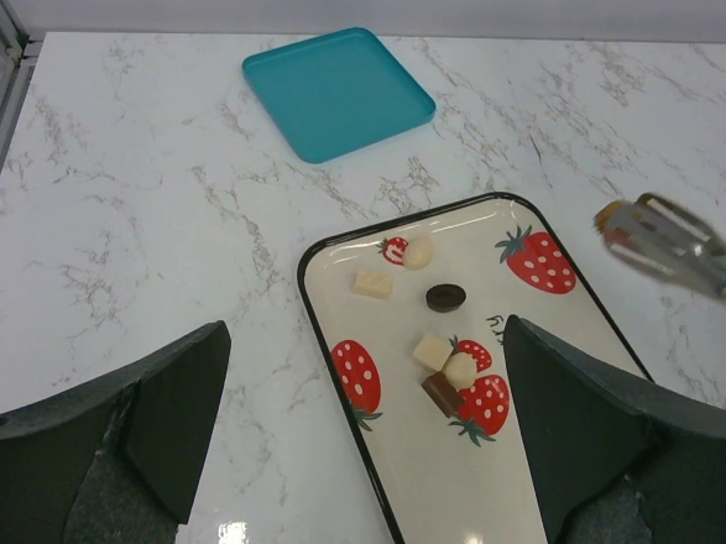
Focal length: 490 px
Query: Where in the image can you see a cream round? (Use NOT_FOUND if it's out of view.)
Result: column 418, row 254
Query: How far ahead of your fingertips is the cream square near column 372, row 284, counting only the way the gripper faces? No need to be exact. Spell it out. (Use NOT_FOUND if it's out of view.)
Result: twenty centimetres
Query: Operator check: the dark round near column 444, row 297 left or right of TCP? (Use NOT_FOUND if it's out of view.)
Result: right
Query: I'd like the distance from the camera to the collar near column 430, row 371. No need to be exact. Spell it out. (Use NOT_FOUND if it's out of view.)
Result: NOT_FOUND
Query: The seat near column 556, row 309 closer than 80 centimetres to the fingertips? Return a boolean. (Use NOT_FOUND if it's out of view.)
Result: NOT_FOUND
